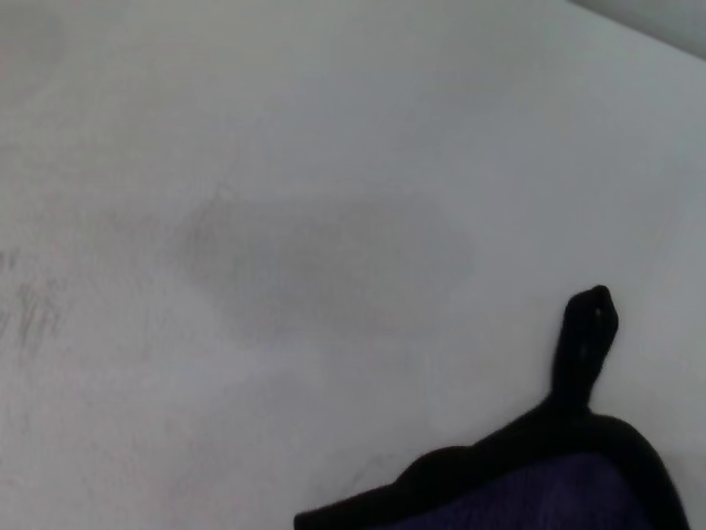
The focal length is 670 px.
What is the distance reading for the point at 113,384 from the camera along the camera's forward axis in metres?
0.234

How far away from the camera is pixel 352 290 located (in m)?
0.258

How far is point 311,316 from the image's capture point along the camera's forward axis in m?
0.251

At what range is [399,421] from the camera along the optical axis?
0.236m

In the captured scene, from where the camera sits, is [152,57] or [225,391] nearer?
[225,391]

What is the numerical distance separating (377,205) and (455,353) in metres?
0.072

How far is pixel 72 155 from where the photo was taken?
275mm

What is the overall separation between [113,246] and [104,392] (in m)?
0.057

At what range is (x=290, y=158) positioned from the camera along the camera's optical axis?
28.5 centimetres

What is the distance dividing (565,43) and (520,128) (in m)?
0.063

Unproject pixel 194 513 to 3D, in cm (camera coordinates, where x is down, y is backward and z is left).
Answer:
(8.0, -21.7, 5.3)

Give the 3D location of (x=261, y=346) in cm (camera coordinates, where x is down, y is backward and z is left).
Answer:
(2.9, -24.4, 3.6)

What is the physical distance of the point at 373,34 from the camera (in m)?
0.316

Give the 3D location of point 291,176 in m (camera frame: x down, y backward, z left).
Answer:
(-0.038, -0.282, 0.029)

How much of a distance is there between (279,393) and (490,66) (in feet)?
0.612

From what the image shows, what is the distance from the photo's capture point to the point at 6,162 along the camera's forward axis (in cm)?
27.0

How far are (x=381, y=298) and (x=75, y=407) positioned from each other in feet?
0.374

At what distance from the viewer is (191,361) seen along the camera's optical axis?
239mm

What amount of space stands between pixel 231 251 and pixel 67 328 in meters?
0.064
